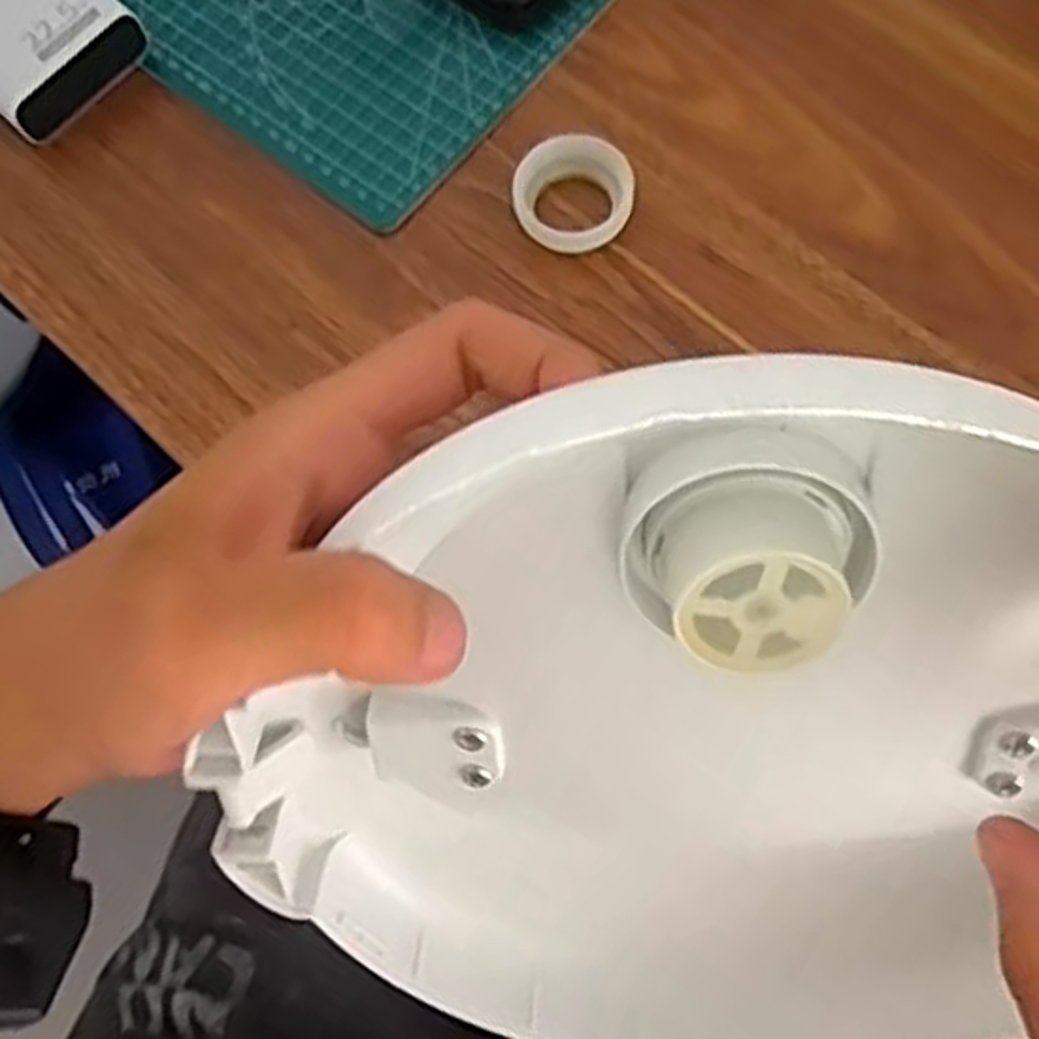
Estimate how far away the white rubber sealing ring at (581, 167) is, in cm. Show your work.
Opposite edges: (510, 194), (636, 194)
Physical span ≈ 4.9 cm
Span in pixels = 636 − 510 = 126 px
Focal length ≈ 1150 px
Depth = focal length × physical span / span in pixels = 1150 × 4.9 / 126 = 44.7 cm
